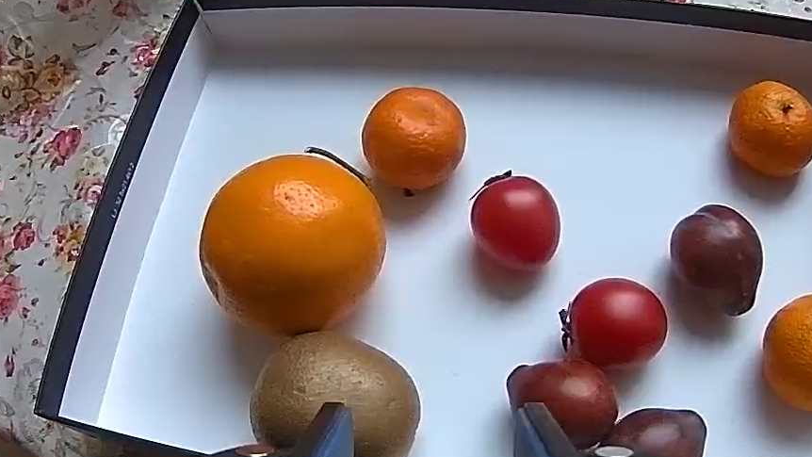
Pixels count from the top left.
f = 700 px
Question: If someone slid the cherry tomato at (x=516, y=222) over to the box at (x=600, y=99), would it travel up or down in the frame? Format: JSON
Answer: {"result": "up"}

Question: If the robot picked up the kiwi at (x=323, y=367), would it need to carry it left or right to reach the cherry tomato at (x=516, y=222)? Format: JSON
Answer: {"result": "right"}

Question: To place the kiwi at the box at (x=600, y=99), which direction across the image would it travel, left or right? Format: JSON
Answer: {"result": "right"}

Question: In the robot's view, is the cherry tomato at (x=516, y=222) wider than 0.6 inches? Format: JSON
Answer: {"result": true}

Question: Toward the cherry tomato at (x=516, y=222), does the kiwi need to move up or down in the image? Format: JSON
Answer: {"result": "up"}

